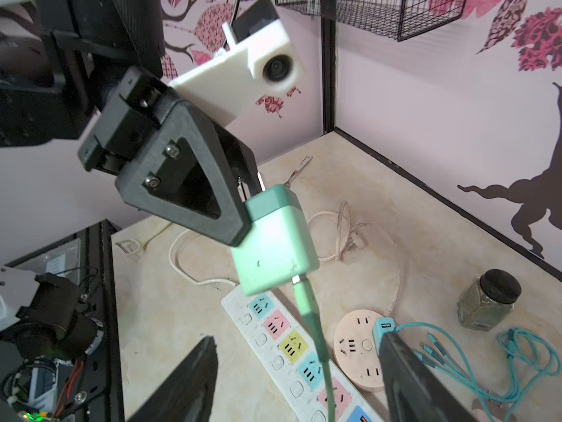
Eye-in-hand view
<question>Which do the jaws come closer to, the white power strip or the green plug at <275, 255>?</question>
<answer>The green plug</answer>
